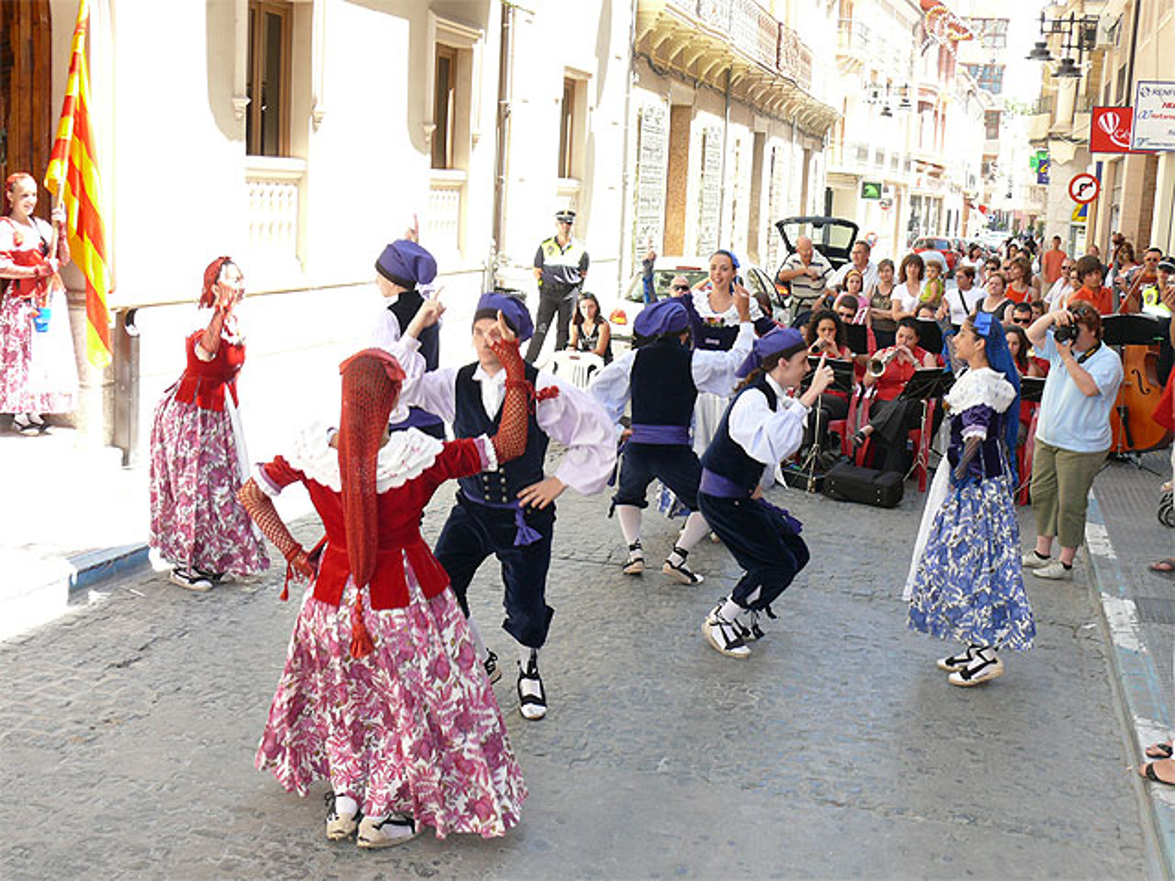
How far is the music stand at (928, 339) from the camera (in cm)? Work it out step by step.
Edge pixels: (931, 320), (931, 352)
Actual size ≈ 26.7 cm
Size in the image = 352 - 320 = 32 px
Focal length ≈ 1430 px
Depth = focal length * actual size / size in the image = 1430 * 26.7 / 32 = 1193.2 cm
